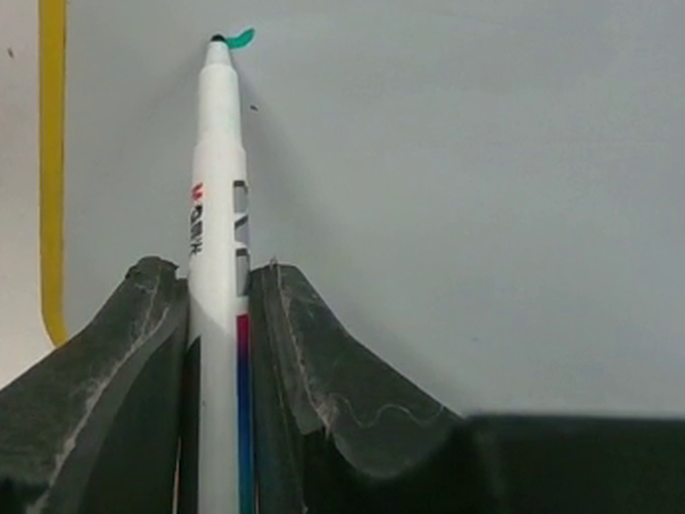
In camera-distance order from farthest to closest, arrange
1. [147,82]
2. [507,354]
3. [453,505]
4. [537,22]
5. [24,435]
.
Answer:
[507,354]
[147,82]
[537,22]
[24,435]
[453,505]

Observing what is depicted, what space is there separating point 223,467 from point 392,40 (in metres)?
0.095

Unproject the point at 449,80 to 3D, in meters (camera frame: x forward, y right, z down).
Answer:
(0.173, 0.021, -0.035)

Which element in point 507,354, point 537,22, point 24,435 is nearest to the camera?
point 24,435

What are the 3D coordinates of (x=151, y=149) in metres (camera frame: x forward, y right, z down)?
(0.195, -0.044, -0.025)

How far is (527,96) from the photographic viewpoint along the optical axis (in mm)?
172

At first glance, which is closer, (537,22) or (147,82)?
(537,22)

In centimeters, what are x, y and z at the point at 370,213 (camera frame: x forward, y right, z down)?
(19.4, 0.6, -1.0)

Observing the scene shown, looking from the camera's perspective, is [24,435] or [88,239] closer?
[24,435]

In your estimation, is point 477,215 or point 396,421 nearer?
point 396,421

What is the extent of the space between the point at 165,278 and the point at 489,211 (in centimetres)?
8.5

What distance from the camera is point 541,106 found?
17.3 cm

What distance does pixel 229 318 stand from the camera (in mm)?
123

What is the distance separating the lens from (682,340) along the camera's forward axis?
0.647 feet

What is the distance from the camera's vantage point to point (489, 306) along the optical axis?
0.203 meters

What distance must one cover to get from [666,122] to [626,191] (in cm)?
1.7

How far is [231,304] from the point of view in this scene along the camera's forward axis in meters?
0.125

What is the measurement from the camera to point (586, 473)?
33 millimetres

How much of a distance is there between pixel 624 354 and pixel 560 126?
0.191 ft

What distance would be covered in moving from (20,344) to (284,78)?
0.148 m

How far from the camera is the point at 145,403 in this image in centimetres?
8.5

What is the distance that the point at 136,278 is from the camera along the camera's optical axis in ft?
0.417

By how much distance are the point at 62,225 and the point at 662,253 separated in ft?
0.457
